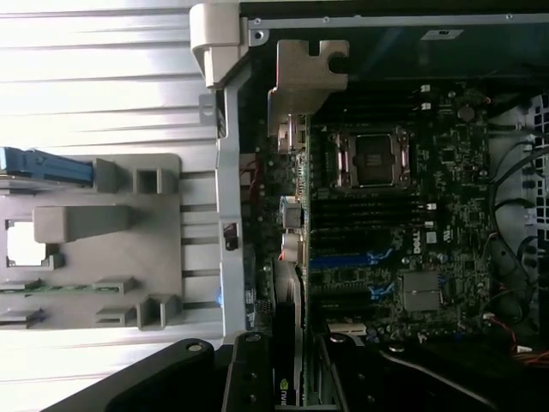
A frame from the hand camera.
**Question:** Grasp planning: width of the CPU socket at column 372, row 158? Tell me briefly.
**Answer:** The CPU socket at column 372, row 158 measures 84 mm across.

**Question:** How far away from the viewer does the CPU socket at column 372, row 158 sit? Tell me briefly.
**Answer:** Looking through the camera, the CPU socket at column 372, row 158 is about 394 mm away.

